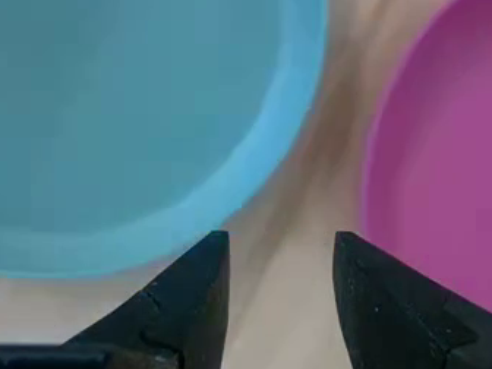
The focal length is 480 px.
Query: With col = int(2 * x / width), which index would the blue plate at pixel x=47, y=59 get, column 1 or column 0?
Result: Column 0.
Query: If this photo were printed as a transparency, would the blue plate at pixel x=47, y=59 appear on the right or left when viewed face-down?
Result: Right.
